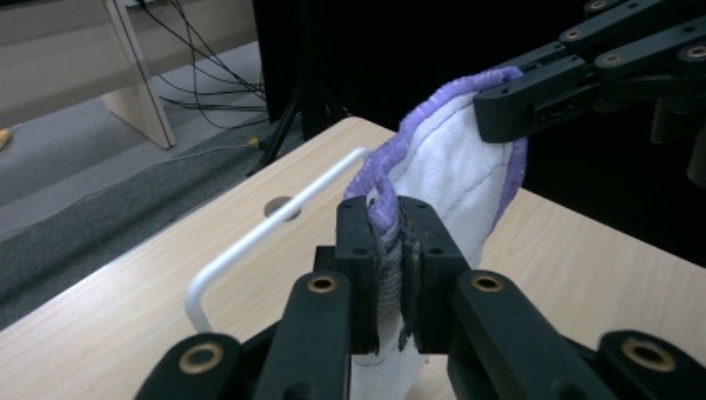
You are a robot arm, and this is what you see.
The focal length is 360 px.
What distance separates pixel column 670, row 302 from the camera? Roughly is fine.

approx. 0.4 metres

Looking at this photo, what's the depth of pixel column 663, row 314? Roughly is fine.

approx. 0.4 metres

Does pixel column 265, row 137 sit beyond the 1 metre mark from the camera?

yes

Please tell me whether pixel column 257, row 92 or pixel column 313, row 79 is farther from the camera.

pixel column 257, row 92

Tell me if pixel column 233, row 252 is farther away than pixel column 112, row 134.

no

